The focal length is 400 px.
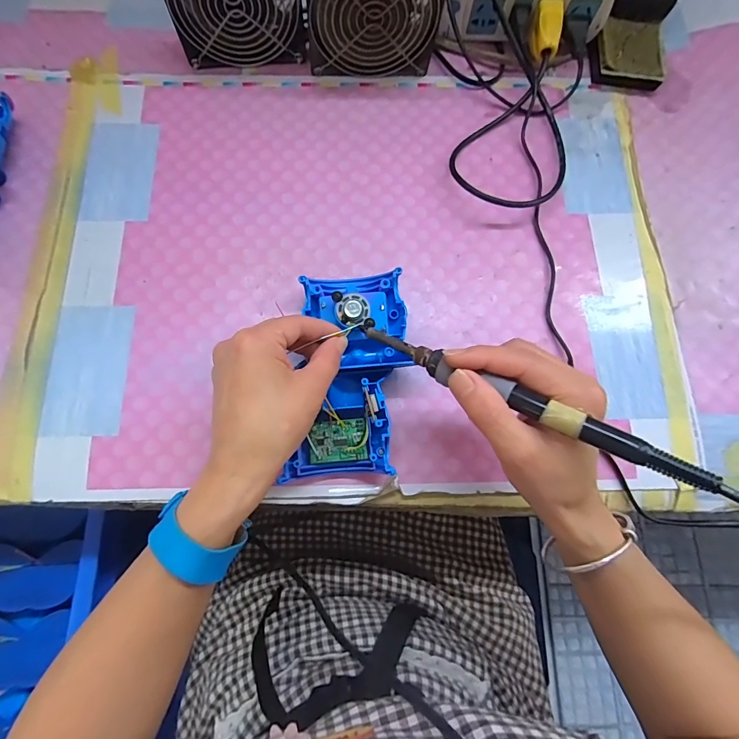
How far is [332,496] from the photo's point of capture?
0.319m

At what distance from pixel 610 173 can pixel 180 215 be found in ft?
1.356

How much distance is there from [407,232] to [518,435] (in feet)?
0.713

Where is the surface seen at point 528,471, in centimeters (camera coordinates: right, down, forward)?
(8.7, 5.5, 23.2)

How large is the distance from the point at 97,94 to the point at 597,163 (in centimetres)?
50.1

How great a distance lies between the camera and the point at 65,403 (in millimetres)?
312

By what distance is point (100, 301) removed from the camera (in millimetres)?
332

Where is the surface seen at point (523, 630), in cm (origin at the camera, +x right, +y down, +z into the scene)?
(15.9, 27.1, 45.2)

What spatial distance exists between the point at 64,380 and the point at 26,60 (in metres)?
0.351

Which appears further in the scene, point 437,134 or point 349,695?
point 437,134

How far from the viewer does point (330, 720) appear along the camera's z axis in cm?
24.9

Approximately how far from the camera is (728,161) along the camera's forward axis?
16.25 inches

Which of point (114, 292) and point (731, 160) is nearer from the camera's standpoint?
point (114, 292)

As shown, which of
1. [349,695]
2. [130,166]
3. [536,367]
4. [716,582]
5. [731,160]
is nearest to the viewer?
[536,367]

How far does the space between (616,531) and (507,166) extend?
1.060 feet

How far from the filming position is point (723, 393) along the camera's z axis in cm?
36.3

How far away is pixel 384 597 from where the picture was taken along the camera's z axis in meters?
0.447

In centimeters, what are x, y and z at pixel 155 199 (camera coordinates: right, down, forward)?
(-20.1, -16.0, 35.9)

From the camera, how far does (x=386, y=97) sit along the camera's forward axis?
1.313 ft

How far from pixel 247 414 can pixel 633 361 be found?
32.3 cm

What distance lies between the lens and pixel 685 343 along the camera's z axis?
366 millimetres

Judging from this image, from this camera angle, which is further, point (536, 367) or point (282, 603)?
point (282, 603)

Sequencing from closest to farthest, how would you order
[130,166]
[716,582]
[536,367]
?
[536,367] → [130,166] → [716,582]
